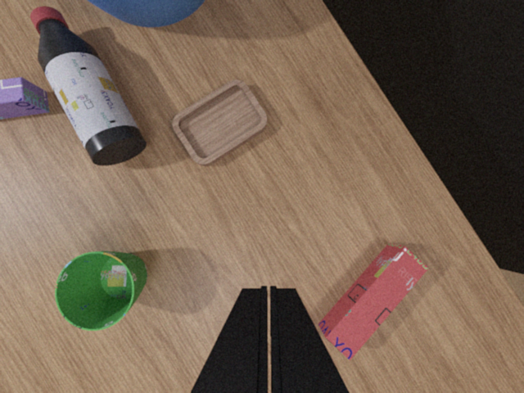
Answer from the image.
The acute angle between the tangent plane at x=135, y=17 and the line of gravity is 20 degrees.
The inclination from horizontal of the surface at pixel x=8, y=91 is 0 degrees.
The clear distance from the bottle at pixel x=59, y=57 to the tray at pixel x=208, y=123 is 3cm.
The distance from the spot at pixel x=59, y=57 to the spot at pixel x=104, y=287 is 24cm.
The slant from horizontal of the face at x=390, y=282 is 0 degrees.
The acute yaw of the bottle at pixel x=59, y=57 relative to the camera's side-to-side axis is 61 degrees.
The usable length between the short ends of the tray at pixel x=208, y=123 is 8cm.
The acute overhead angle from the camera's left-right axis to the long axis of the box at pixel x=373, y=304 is 47 degrees.
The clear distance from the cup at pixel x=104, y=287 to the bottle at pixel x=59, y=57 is 9cm.
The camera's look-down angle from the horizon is 87 degrees.
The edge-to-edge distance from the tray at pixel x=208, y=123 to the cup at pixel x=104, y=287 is 12cm.
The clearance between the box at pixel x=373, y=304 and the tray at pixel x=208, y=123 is 20cm.
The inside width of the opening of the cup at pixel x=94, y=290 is 7cm.
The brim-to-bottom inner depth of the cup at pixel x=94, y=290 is 5cm.
